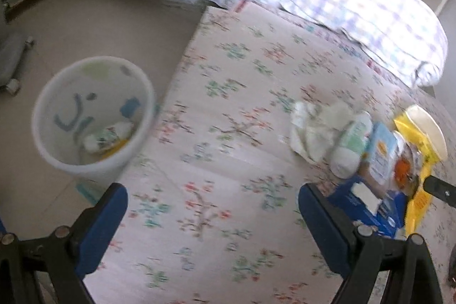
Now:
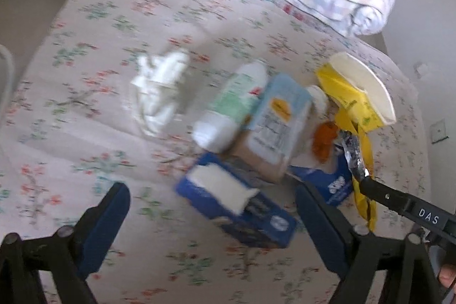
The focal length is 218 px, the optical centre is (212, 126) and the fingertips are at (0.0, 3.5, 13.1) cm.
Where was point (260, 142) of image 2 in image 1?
[374, 171]
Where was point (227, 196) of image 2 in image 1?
[369, 203]
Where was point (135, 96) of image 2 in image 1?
[296, 134]
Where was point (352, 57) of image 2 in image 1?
[421, 109]
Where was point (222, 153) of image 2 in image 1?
[348, 179]
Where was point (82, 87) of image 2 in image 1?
[242, 120]
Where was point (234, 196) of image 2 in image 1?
[372, 203]
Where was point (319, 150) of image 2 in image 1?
[400, 178]
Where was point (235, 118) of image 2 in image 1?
[359, 154]
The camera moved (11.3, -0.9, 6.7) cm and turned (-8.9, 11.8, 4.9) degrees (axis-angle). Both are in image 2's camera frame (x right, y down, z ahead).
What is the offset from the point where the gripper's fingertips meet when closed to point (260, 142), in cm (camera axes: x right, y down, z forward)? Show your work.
In image 1: (374, 171)
Lens distortion: too large to triangulate
Estimated depth ≈ 18.1 cm
Right of the camera = (x − centre x) × depth ÷ focal length = (260 − 212) × 18.1 ÷ 218 = 4.0 cm
Down from the camera = (y − centre y) × depth ÷ focal length = (142 − 126) × 18.1 ÷ 218 = 1.3 cm
Offset = (right, down, depth) − fingertips = (4.0, 1.3, 18.1) − (0.0, 3.5, 13.1) = (4.0, -2.2, 5.0) cm
Between the fingers? no
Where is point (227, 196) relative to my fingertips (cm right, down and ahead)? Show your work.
In image 1: (369, 203)
Lens distortion: too large to triangulate
Estimated depth ≈ 13.6 cm
Right of the camera = (x − centre x) × depth ÷ focal length = (227 − 212) × 13.6 ÷ 218 = 0.9 cm
Down from the camera = (y − centre y) × depth ÷ focal length = (196 − 126) × 13.6 ÷ 218 = 4.4 cm
Offset = (right, down, depth) − fingertips = (0.9, 4.4, 13.6) − (0.0, 3.5, 13.1) = (0.9, 0.9, 0.5) cm
Between the fingers? maybe
